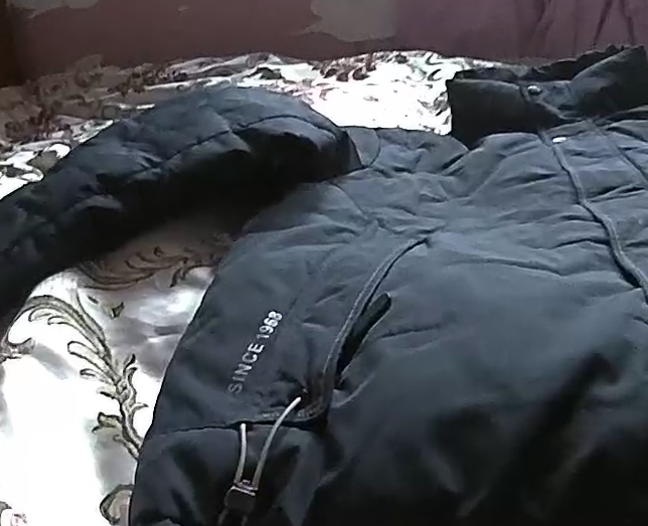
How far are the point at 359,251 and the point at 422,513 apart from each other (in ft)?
0.610

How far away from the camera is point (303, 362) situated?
0.840ft

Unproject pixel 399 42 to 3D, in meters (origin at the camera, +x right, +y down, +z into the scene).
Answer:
(0.168, -0.543, 1.450)

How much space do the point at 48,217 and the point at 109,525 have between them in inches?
8.45

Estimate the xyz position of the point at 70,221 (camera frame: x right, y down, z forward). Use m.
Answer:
(-0.162, -0.031, 0.376)

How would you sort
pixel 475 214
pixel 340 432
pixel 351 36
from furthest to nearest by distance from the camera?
1. pixel 351 36
2. pixel 475 214
3. pixel 340 432

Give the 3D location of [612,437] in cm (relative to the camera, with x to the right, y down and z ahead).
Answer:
(9.3, 5.5, 17.9)

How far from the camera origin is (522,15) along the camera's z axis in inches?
52.83

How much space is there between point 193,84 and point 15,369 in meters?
1.019

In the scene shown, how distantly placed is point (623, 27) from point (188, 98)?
1184mm

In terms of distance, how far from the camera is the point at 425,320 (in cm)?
24.2

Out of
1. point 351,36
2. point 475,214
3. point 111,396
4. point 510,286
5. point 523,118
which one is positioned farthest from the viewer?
point 351,36

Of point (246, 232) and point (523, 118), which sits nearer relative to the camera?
point (246, 232)

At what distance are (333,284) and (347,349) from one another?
0.069m

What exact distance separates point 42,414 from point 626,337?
0.269 metres

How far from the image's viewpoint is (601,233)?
34.8cm

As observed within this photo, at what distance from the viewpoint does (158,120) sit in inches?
19.05

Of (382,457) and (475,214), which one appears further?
(475,214)

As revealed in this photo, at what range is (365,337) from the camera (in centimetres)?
24.8

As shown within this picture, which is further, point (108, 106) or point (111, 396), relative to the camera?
point (108, 106)

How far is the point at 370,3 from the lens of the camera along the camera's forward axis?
1437 mm

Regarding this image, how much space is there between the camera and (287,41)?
4.922ft

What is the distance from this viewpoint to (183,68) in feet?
4.249
